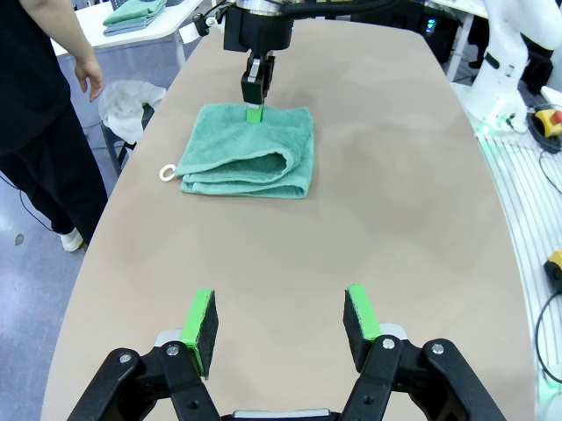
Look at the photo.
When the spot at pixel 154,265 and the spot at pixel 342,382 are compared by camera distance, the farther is the spot at pixel 154,265.
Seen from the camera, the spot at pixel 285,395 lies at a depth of 0.29 metres.
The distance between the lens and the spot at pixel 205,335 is 0.11 metres.
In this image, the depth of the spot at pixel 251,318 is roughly 0.33 metres.
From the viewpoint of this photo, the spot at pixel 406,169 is 0.45 metres away.
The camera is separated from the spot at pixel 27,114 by 0.56 metres.
